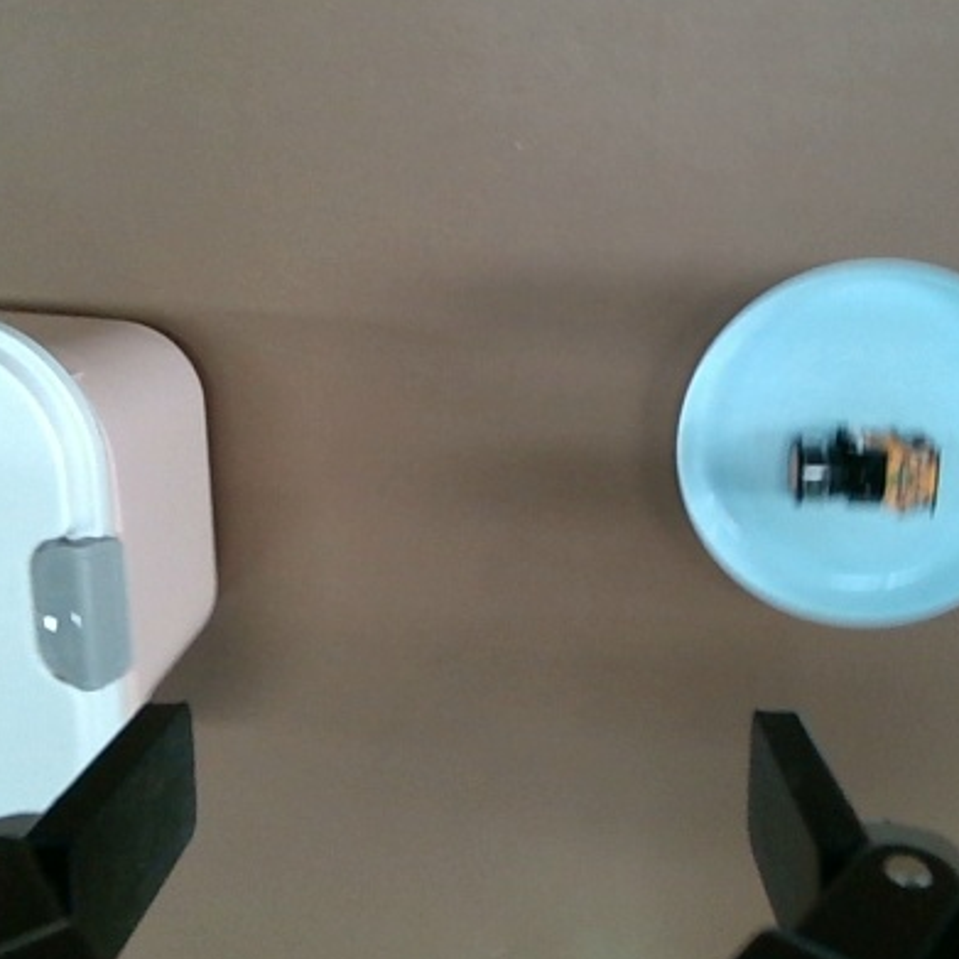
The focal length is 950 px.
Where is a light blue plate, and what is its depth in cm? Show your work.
Pixel: (876, 342)
Edges: (871, 261), (871, 624)
Size in pixels = 624 - 261 = 363 px
True size ≈ 18.5 cm
Depth = focal length × true size / size in pixels = 950 × 18.5 / 363 = 48.4 cm
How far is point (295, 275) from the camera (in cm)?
50.5
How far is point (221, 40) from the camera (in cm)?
47.9
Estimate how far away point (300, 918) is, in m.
0.617
